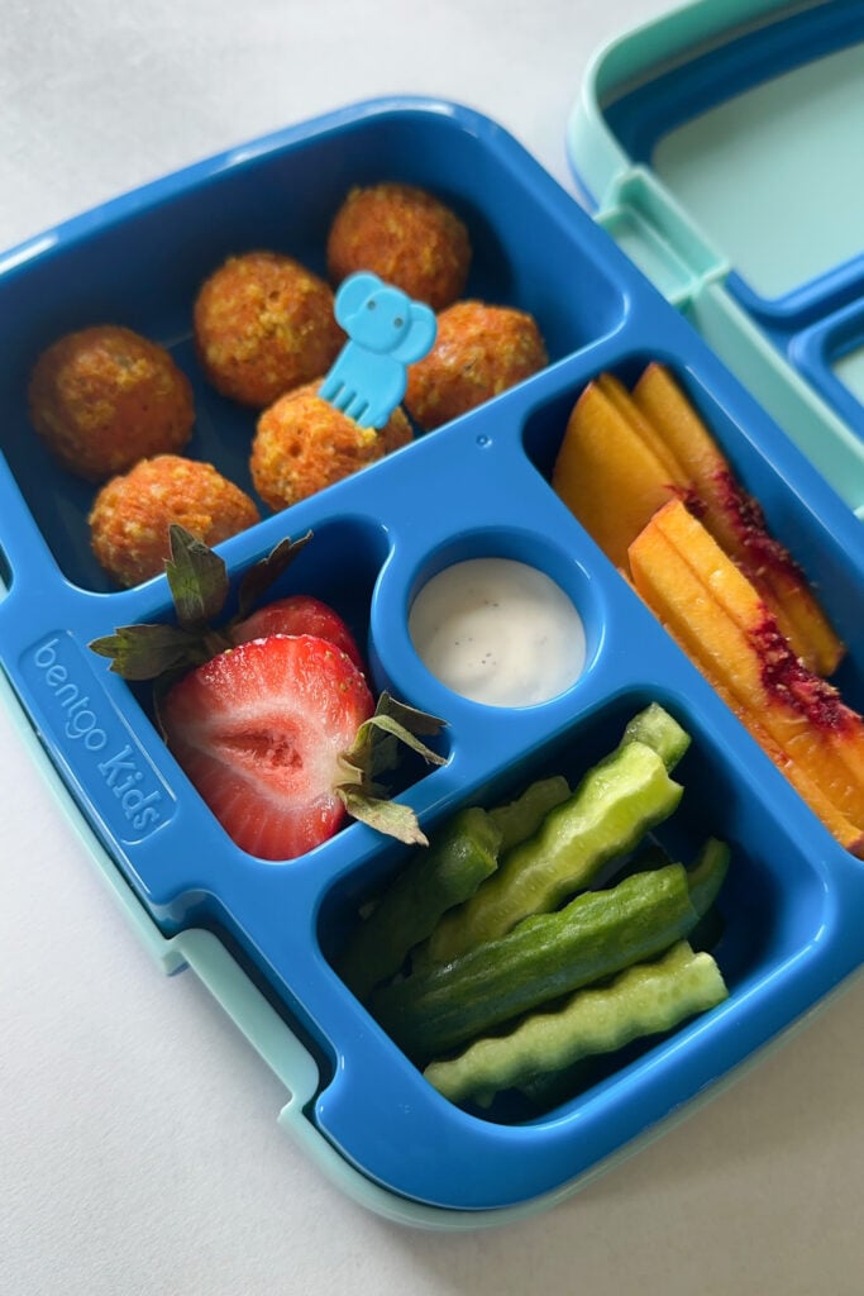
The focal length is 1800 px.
The z-distance from the camera to the sliced strawberry seen at (x=268, y=738) is 324 mm.
The Euclidean distance from the peach wedge with red skin seen at (x=739, y=522) to the sliced strawberry seen at (x=268, y=738) measures 102 mm.
The cucumber stick seen at (x=536, y=963) has a depth from the camera of 309 mm.
Measured in 3D, the distance from the golden brown food ball seen at (x=158, y=506) to the cucumber stick seen at (x=536, y=963) is 112 mm.
